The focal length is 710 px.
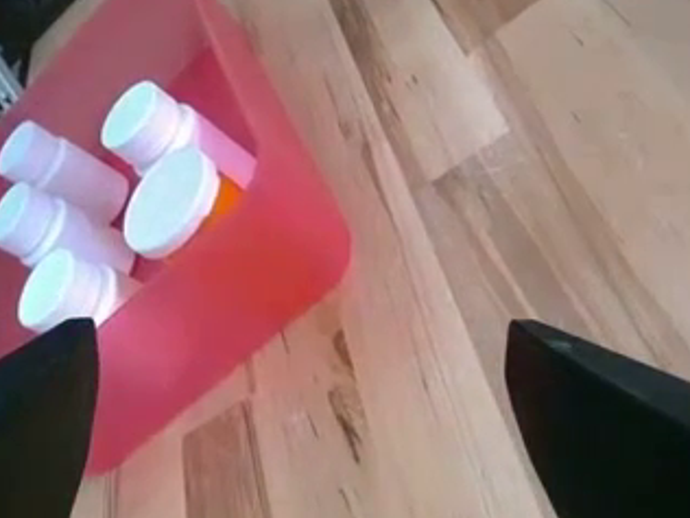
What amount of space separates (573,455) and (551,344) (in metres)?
0.015

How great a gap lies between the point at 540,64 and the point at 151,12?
255 mm

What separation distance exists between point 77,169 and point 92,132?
0.086 metres

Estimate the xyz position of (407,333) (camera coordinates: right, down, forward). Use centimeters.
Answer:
(2.0, 2.6, 25.4)

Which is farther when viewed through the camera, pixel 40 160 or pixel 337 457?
pixel 40 160

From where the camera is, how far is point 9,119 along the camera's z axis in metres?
0.439

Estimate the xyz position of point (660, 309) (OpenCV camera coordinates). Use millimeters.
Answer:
(85, 13, 207)

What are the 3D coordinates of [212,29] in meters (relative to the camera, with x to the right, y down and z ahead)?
(-0.061, -0.106, 0.316)

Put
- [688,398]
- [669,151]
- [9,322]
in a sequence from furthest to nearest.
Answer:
1. [9,322]
2. [669,151]
3. [688,398]

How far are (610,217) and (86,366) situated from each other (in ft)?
0.588

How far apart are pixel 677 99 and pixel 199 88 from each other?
10.96 inches

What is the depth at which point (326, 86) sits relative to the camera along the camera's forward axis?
0.350 m

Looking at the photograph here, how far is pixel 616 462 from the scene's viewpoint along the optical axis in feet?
0.286

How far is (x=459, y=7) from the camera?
31.5 cm

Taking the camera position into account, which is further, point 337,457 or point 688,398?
point 337,457

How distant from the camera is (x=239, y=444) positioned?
0.277m

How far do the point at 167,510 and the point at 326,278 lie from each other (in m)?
0.114

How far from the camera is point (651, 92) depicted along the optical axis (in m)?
0.239

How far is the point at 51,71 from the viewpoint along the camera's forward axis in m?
0.430

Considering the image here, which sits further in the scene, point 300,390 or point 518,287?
point 300,390

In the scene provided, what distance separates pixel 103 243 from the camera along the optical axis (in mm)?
365

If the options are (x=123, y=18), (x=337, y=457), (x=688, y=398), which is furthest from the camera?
(x=123, y=18)

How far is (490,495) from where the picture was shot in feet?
0.691
